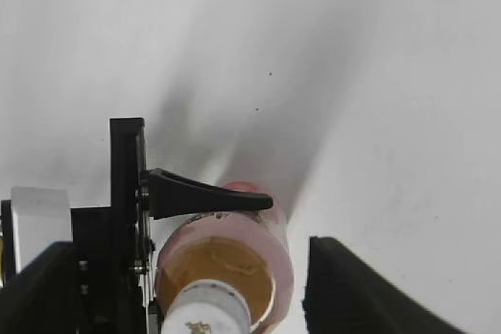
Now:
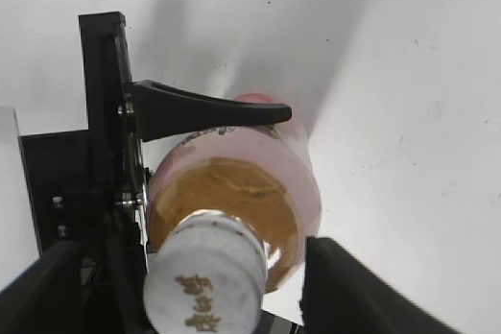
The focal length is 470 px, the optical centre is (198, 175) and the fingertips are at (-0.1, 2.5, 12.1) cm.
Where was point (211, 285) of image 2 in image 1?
[210, 329]
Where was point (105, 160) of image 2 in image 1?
[122, 233]
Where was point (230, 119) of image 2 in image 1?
[224, 204]
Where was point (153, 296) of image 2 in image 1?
out of view
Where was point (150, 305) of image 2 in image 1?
out of view
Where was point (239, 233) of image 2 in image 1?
[231, 294]
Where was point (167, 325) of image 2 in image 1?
out of view
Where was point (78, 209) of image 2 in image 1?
[99, 272]
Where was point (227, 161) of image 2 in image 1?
[223, 240]
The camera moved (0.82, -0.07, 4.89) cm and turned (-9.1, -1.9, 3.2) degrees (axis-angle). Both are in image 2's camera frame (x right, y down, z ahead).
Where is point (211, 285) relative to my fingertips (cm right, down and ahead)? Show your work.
Same point in image 1: (210, 329)
Lens distortion: small
Corrected for the turn = (210, 329) rotated by (9.1, 1.9, -3.2) degrees = (231, 249)
Shift in y = 249 - 285 = -36 px
Pixels from centre = 249 - 175 = 74 px
Depth = (focal length · move down - pixels from centre · move ahead) / shift = (470 · (-0.07) - 74 · 4.89) / (-36) = (-32.9 - 361.86) / (-36) = -394.76 / (-36) = 11.0 cm
Right of the camera = (x - centre x) · depth / focal length = (211 - 198) · 11.0 / 470 = 0.3 cm
Down from the camera = (y - centre y) · depth / focal length = (285 - 175) · 11.0 / 470 = 2.6 cm
From the fingertips = (right, down, depth) - fingertips = (0.3, 2.6, 11.0) - (-0.1, 2.5, 12.1) = (0.4, 0.1, -1.1) cm
Between the fingers? yes
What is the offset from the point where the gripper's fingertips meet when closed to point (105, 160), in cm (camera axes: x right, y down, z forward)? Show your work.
Same point in image 1: (122, 233)
Lens distortion: small
Corrected for the turn = (122, 233) rotated by (9.1, 1.9, -3.2) degrees = (140, 162)
Shift in x = 140 - 105 = 35 px
Pixels from centre = 140 - 198 = -58 px
Depth = (focal length · move right - pixels from centre · move ahead) / shift = (470 · 0.82 - (-58) · 4.89) / 35 = (385.4 - (-283.62)) / 35 = 669.02 / 35 = 19.1 cm
Right of the camera = (x - centre x) · depth / focal length = (105 - 198) · 19.1 / 470 = -3.8 cm
Down from the camera = (y - centre y) · depth / focal length = (160 - 175) · 19.1 / 470 = -0.6 cm
From the fingertips = (right, down, depth) - fingertips = (-3.8, -0.6, 19.1) - (-0.1, 2.5, 12.1) = (-3.7, -3.1, 7.0) cm
Between the fingers? no
